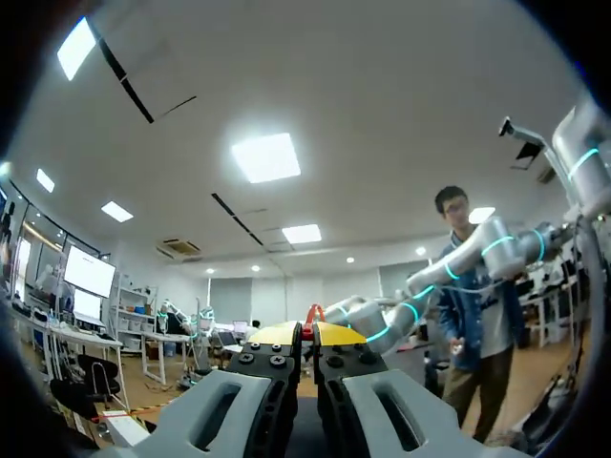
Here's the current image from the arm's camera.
I'm trying to figure out how much farther back the point at (355, 267) is than the point at (263, 119). Any idea in feet? Round it.
13 ft.
What distance separates the point at (142, 275) from the camera in feet? Round it.
12 ft.
Order the point at (377, 330) and the point at (313, 88) by distance to the camera: which is closest?
The point at (377, 330).
Tell me the distance from the camera to the point at (438, 155). Measure in feet. Round it.
6 ft.
What's the range from the camera to the point at (136, 228) in feet? Round it.
9 ft.
Can you measure the point at (355, 267) to the point at (438, 155) in feet? Round it.
13 ft.
Q: distance between the point at (263, 119) and the point at (136, 228) in feet? Round it.
11 ft.
